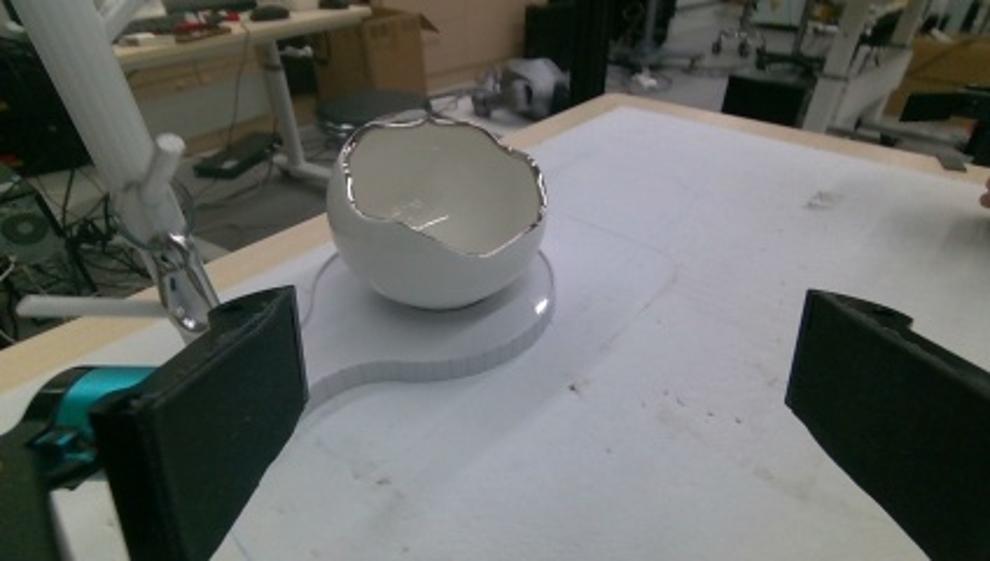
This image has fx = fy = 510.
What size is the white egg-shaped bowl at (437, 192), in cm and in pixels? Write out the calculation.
True size ≈ 13.0 cm
Opposite edges: (328, 211), (545, 211)
Apparent size = 545 - 328 = 217 px
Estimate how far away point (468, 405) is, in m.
0.280
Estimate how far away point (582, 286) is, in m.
0.370
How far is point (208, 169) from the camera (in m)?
1.879
